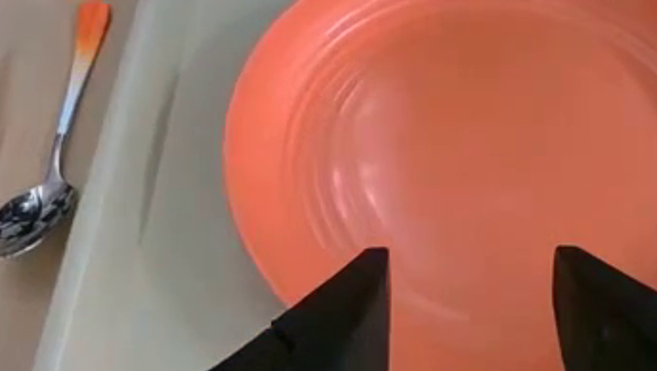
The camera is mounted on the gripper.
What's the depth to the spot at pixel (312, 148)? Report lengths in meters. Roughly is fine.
0.28 m.

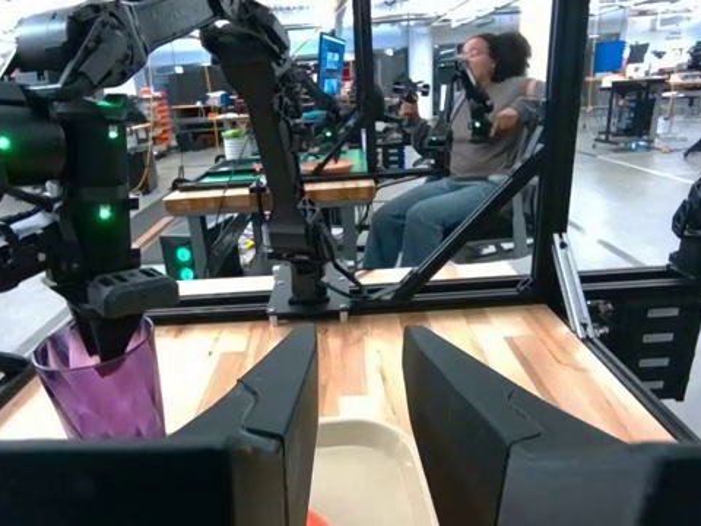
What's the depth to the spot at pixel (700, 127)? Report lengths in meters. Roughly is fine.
5.26 m.

